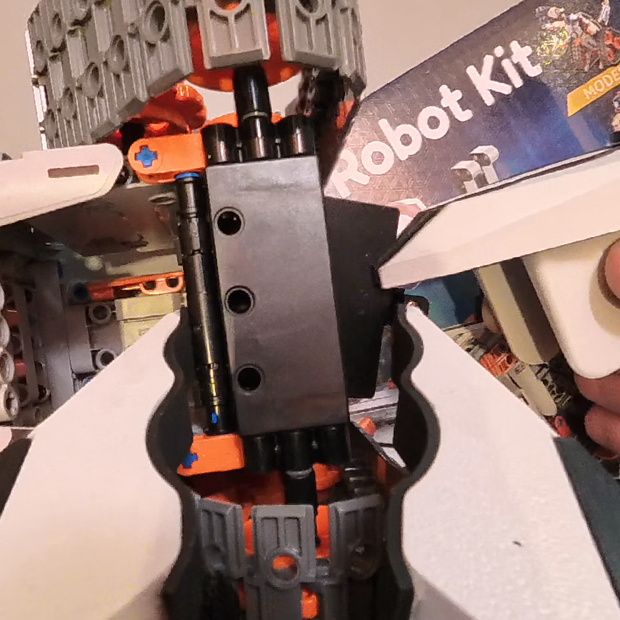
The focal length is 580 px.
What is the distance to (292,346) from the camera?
12.4 cm

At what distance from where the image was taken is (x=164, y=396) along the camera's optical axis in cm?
9.9

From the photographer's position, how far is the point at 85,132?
0.136 m

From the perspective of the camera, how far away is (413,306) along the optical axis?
13.1 centimetres

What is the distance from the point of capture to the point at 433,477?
8.2cm

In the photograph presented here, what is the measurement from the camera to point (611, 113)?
0.261m

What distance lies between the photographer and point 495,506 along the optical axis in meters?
0.078

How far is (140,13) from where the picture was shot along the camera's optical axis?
4.78 inches

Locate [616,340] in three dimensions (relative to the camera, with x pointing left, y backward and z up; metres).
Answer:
(-0.087, -0.167, -0.010)

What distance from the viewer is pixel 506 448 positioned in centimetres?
8.9
